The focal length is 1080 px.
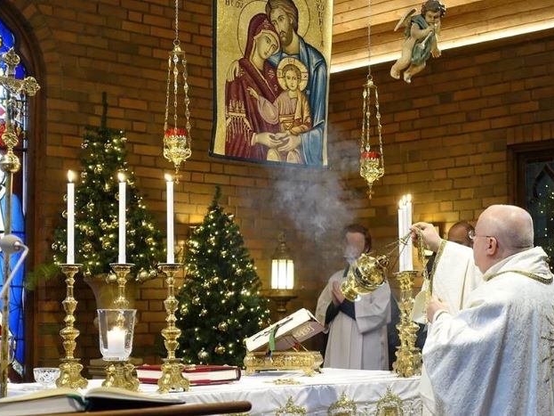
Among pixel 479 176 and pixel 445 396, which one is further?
pixel 479 176

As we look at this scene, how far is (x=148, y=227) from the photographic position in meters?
7.94

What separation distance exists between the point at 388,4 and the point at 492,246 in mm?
5769

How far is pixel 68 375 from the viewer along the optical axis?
14.4 feet

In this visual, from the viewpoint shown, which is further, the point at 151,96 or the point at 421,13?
the point at 151,96

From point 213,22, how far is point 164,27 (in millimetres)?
2934

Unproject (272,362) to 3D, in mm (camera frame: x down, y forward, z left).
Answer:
(748, 5242, 21)

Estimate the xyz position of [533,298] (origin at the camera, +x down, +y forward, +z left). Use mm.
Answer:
(378, 4522, -1070)

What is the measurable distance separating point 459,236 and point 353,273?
11.6ft

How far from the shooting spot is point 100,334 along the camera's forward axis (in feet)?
14.2

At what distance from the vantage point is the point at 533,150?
947cm

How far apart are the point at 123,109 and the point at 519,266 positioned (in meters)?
5.08

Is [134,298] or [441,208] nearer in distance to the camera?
[134,298]

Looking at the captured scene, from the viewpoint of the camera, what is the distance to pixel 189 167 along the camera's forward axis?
9.43 metres

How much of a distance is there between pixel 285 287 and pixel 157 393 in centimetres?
558

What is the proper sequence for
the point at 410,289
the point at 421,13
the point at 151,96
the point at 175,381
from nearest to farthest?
the point at 175,381 → the point at 410,289 → the point at 421,13 → the point at 151,96

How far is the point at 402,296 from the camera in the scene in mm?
5441

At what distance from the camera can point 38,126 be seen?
847cm

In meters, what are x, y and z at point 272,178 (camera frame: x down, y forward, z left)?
(-0.28, 10.23, 0.04)

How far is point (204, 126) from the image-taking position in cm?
960

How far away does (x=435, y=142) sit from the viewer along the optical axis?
401 inches

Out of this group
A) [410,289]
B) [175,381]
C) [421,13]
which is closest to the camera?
[175,381]

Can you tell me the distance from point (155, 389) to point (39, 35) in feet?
15.3
